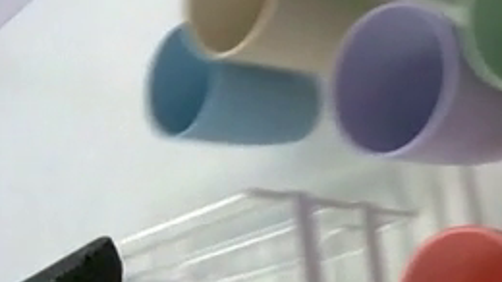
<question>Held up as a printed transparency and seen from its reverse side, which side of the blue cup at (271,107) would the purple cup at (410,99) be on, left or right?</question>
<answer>Left.</answer>
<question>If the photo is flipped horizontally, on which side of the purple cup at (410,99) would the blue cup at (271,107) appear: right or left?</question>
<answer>Right.</answer>
